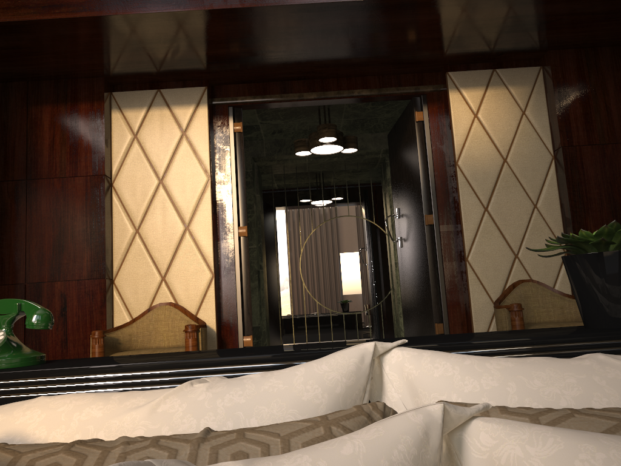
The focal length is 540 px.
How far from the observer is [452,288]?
130 inches

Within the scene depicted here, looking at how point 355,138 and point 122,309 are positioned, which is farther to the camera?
point 355,138

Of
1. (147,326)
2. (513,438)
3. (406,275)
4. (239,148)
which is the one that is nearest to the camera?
(513,438)

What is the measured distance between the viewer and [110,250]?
10.4 ft

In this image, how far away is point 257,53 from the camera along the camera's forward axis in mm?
3087

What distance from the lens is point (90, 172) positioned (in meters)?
3.17

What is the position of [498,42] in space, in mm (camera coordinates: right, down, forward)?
(1094, -1111, 3134)

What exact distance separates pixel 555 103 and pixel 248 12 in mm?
1889

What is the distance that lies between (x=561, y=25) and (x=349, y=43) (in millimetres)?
1177

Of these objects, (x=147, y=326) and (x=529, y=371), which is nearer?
(x=529, y=371)

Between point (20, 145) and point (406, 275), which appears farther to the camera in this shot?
point (406, 275)

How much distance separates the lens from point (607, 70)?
326cm

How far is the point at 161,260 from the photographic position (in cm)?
318

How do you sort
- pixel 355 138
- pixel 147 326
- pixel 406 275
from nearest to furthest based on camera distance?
pixel 147 326
pixel 406 275
pixel 355 138

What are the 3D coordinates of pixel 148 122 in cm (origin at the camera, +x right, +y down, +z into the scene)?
(-99, -68, 330)

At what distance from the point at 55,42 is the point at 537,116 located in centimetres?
279

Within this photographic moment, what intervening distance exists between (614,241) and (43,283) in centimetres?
295

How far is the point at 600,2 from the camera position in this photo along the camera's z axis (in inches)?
109

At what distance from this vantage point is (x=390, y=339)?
111cm

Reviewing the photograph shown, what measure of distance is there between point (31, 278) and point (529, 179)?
298 cm

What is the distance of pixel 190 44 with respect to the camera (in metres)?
2.94

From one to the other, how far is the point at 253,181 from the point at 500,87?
2367 mm

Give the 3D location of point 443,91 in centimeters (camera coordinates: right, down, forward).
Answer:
(85, -90, 345)
